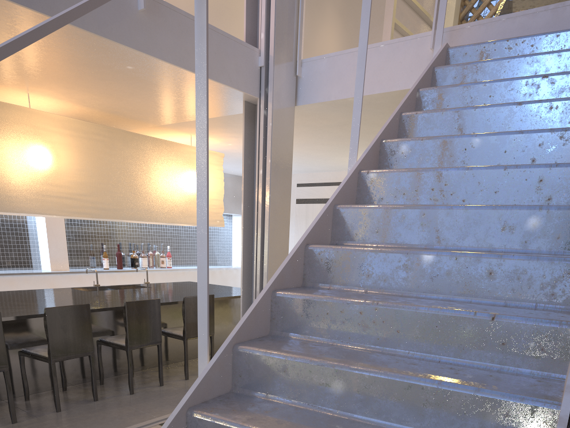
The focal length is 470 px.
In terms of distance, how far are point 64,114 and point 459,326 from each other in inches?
96.9

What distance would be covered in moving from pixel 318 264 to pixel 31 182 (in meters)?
1.72

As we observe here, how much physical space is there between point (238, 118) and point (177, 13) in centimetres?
73

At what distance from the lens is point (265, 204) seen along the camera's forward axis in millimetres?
2195

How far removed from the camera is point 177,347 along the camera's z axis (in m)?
2.61

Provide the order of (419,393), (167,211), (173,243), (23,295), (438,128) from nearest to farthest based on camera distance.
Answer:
1. (419,393)
2. (438,128)
3. (23,295)
4. (167,211)
5. (173,243)

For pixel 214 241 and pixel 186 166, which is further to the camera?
pixel 214 241

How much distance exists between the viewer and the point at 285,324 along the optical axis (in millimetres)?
913

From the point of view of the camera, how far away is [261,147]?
2.22 meters

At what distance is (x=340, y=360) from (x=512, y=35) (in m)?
1.47

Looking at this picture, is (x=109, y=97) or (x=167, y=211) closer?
(x=109, y=97)

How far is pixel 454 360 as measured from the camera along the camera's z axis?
744mm

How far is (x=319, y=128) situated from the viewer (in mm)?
2747

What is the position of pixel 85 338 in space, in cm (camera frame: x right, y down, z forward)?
(-81, 47, 188)

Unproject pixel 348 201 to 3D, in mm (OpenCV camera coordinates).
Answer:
(152, -25, 1227)

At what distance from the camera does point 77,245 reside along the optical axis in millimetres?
3624

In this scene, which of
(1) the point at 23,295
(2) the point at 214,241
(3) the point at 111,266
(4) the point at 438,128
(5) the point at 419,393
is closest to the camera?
(5) the point at 419,393

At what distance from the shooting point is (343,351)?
81 centimetres

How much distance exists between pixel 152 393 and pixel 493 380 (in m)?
1.74

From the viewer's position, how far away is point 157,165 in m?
2.82

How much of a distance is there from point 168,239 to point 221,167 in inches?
52.5

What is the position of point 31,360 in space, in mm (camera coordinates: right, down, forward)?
(-1097, 590, 1967)

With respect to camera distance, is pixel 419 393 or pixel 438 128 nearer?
pixel 419 393
